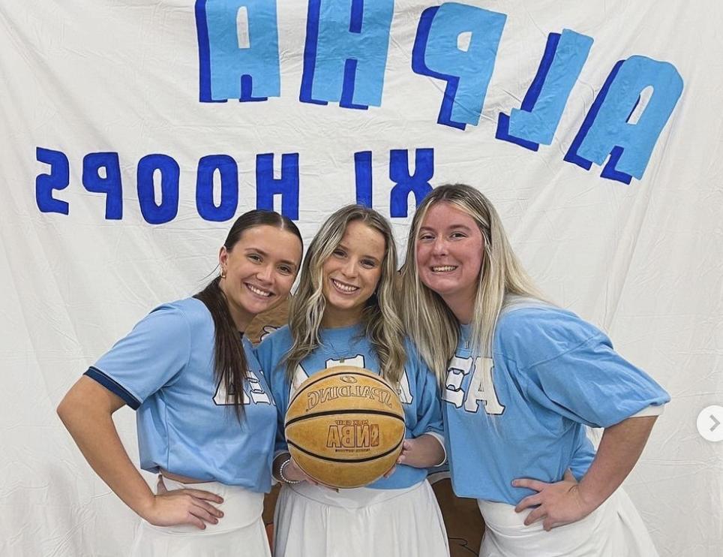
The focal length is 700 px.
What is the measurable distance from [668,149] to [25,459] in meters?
2.15

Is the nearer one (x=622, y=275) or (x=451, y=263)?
(x=451, y=263)

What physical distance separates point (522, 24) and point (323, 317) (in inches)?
45.5

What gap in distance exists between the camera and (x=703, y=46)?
6.88ft

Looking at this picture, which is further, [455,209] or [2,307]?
[2,307]

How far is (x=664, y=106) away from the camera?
2090 mm

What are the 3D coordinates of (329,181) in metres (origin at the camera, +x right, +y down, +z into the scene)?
(-0.10, -0.30, 2.12)

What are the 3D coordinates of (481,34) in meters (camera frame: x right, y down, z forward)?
(0.36, -0.74, 2.12)

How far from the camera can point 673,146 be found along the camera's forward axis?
82.7 inches

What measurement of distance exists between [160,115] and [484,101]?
98cm

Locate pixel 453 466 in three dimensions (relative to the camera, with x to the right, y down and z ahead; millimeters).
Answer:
(192, 392, 1451)

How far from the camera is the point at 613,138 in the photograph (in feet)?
6.88

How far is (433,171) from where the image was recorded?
83.5 inches

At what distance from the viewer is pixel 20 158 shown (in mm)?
2076

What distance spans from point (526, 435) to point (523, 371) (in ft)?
0.42

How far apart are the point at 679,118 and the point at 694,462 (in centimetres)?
106

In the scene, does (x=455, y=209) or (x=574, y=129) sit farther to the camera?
(x=574, y=129)

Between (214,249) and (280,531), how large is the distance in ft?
2.94

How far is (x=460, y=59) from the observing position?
6.93 ft

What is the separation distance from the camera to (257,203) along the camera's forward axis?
213cm

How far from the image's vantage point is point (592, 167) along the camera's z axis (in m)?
2.10
